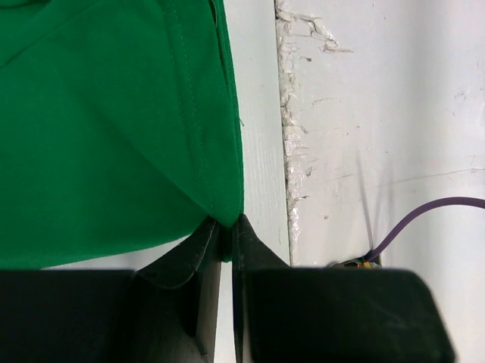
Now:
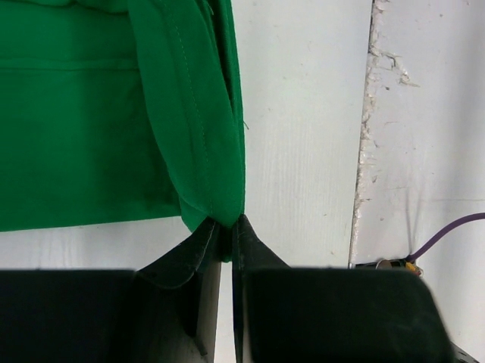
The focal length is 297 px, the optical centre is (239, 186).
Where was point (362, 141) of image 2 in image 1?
[285, 128]
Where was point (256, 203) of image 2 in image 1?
hidden
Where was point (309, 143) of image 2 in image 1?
hidden
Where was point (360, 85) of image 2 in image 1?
[270, 61]
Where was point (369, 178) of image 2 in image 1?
[302, 172]
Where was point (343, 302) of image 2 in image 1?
on the gripper
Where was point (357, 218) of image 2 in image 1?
[293, 221]
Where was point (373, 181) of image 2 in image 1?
[307, 175]
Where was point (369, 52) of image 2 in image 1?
[277, 18]
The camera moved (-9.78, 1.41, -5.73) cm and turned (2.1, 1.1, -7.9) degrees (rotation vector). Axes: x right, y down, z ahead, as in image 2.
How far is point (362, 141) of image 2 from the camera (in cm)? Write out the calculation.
Match in image 1: (285, 128)
Lens distortion: small
Without the rotation = (285, 128) rotated by (-2.1, -1.1, 7.9) degrees = (286, 146)
Parallax in x = 286 - 362 = -76 px
Pixels from centre = 286 - 239 = 47 px
Depth = (focal length * move right - pixels from centre * move ahead) / parallax = (297 * (-9.78) - 47 * (-5.73)) / (-76) = (-2904.66 - (-269.31)) / (-76) = -2635.35 / (-76) = 34.7 cm
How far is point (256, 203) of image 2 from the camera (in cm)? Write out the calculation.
Match in image 1: hidden, so can't triangulate
Estimated depth ≈ 29.2 cm
